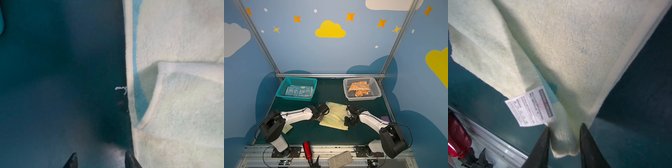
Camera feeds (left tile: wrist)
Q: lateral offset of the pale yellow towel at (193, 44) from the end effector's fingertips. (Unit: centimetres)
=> right by 8.1 cm
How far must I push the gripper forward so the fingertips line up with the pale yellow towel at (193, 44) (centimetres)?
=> 3.4 cm
